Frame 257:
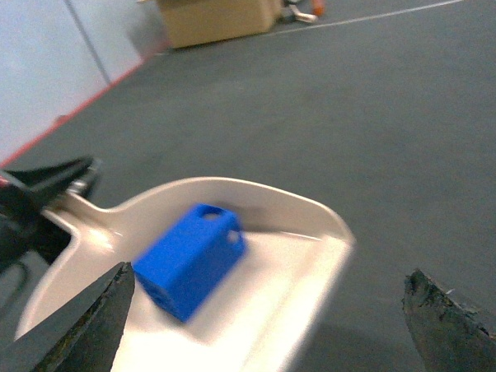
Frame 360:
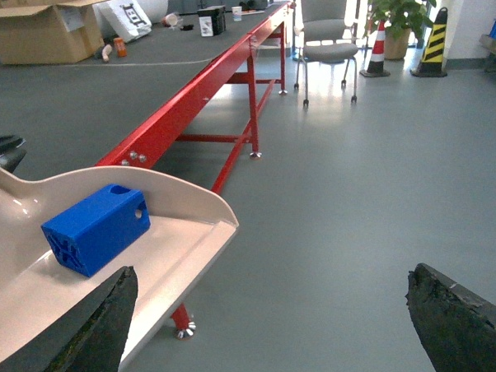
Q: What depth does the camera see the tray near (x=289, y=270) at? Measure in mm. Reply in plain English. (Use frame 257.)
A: About 253 millimeters from the camera.
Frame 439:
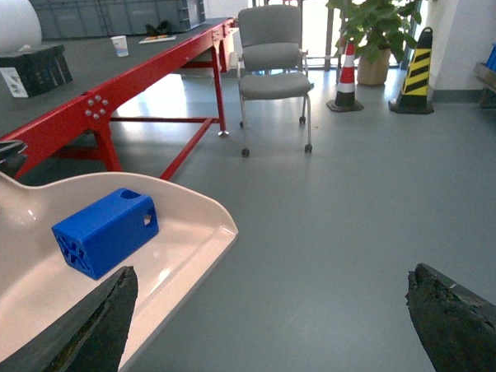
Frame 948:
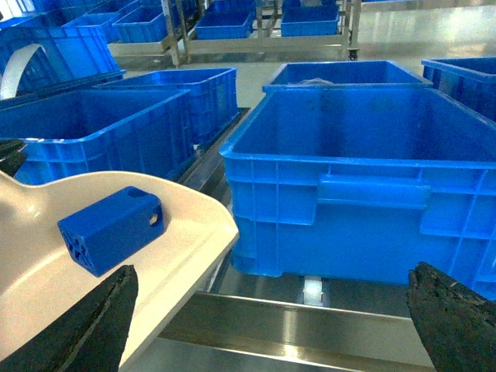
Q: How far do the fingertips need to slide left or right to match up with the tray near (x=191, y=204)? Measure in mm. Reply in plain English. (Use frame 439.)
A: Roughly 59 millimeters left for the tray near (x=191, y=204).
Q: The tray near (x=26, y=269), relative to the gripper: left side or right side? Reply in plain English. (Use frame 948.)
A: From what I can see, left.
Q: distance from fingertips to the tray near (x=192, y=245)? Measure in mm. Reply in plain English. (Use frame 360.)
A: The fingertips are 221 millimeters from the tray near (x=192, y=245).
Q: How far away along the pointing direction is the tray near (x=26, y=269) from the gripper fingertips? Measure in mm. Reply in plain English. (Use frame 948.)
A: Approximately 144 millimeters.
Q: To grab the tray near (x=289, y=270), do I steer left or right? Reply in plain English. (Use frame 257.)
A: Right for the tray near (x=289, y=270).
